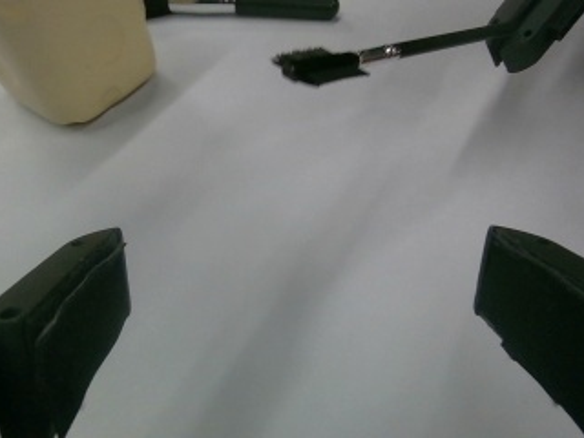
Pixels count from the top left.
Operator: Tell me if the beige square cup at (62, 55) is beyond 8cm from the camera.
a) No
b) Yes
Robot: b) Yes
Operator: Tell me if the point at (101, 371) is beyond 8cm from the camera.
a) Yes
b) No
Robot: a) Yes
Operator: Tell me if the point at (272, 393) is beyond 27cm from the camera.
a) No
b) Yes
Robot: a) No
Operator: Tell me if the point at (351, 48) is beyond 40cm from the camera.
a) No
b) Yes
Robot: a) No
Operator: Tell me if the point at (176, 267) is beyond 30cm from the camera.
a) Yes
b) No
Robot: b) No
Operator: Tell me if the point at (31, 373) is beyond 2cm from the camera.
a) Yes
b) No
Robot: a) Yes
